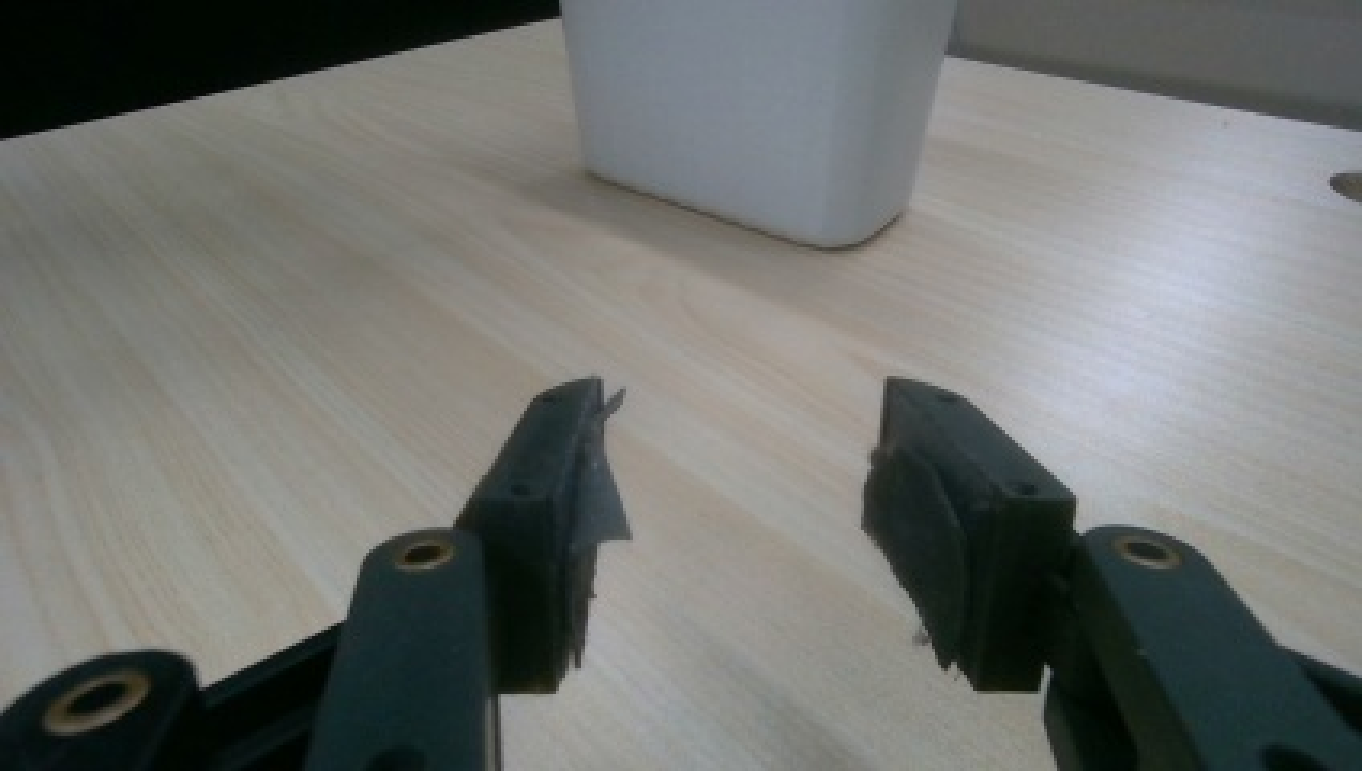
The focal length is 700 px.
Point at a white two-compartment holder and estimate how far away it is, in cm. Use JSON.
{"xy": [753, 101], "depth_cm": 24.2}
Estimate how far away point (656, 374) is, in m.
0.21
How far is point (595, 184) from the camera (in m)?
0.31
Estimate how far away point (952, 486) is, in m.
0.08
